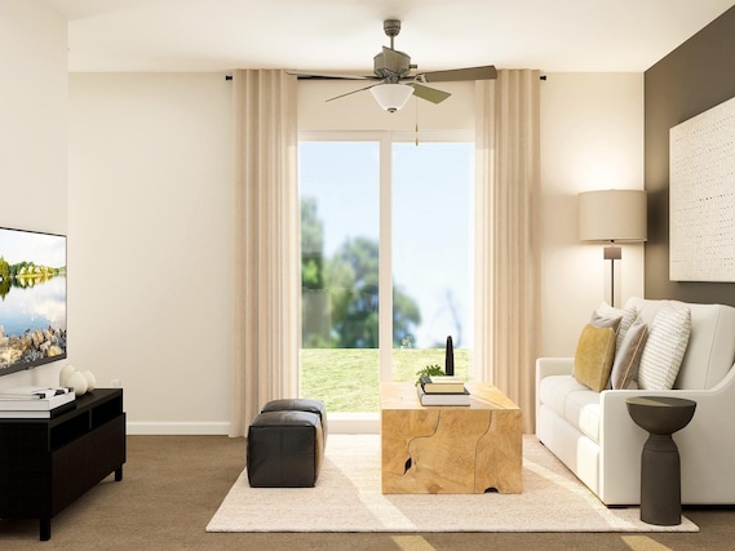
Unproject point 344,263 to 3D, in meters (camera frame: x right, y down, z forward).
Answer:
(-0.19, -0.09, 6.25)

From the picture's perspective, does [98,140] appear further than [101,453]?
Yes

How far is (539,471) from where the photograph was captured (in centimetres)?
476

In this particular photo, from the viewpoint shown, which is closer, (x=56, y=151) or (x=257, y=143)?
(x=56, y=151)

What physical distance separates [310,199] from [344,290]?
0.80m

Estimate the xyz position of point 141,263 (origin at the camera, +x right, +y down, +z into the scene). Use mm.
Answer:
(-1805, -93, 6125)

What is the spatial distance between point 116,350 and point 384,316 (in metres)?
2.16

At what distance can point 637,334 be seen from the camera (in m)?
4.51

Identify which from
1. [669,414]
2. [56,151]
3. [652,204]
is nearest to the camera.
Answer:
[669,414]

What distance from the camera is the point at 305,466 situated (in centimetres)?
439

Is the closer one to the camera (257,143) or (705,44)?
(705,44)

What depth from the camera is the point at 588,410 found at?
4.28 m

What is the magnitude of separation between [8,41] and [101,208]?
2.21 m

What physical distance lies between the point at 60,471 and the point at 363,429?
2.83 m

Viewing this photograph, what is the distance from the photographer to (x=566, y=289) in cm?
617

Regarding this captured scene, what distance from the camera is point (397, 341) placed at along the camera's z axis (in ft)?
20.6

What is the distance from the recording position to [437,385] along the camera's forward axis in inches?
171

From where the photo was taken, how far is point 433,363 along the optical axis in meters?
6.24

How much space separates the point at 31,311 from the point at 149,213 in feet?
7.07

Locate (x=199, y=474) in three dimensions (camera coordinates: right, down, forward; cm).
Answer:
(-105, 125, 482)

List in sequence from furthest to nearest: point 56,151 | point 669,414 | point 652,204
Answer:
point 652,204 → point 56,151 → point 669,414

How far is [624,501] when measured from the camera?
399 centimetres

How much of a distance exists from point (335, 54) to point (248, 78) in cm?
78
